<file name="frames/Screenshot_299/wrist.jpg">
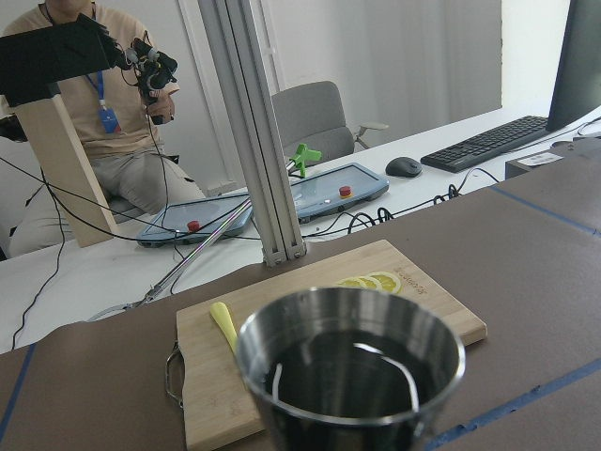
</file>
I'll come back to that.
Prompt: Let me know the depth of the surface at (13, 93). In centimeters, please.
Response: 103

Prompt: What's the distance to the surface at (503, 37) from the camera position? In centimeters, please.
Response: 214

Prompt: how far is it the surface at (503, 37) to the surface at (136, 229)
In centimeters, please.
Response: 195

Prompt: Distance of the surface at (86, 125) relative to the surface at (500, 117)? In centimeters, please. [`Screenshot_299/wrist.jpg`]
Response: 145

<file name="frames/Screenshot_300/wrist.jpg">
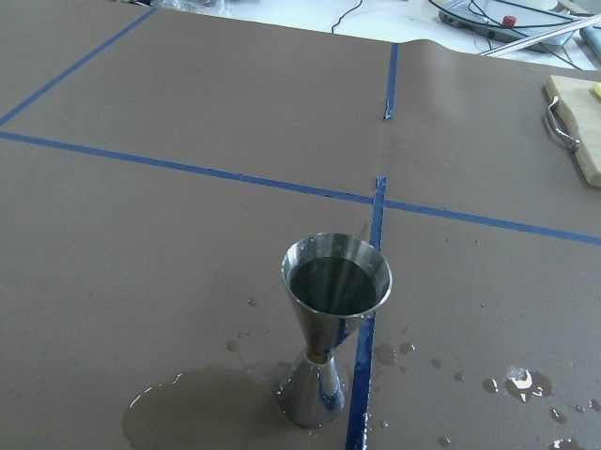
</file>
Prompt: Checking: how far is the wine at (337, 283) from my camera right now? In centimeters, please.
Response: 21

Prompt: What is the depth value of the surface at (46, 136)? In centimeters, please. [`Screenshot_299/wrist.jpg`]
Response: 109

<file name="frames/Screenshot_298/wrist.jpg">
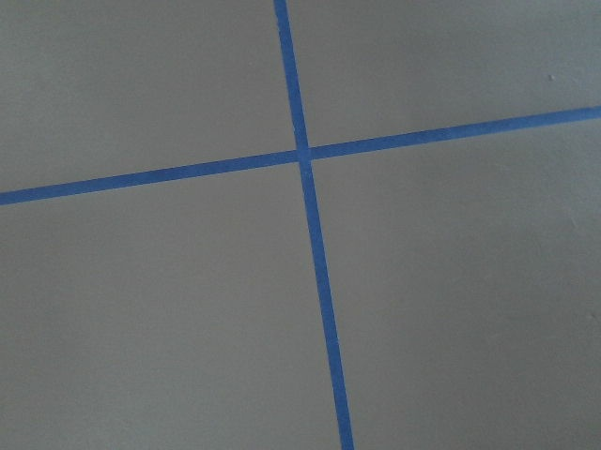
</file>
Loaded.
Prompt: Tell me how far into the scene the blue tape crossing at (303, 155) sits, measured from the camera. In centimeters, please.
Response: 35

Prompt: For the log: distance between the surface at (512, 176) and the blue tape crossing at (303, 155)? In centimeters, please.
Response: 17

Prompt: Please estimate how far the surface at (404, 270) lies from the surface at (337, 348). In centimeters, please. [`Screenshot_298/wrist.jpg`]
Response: 8

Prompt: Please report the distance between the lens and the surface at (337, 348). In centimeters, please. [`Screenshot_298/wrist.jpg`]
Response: 35

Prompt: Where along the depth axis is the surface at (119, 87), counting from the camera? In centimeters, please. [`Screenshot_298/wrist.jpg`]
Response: 35

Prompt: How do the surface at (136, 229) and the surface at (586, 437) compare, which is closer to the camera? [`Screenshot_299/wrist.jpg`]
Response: surface at (586, 437)

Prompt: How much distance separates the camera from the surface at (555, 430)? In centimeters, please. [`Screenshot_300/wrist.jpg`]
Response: 26

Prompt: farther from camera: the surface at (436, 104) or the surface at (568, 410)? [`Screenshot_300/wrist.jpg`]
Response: surface at (436, 104)

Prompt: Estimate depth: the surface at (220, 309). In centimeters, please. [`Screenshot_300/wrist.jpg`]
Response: 31

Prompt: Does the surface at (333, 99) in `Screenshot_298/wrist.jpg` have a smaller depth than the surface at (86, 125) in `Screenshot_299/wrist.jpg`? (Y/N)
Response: Y.

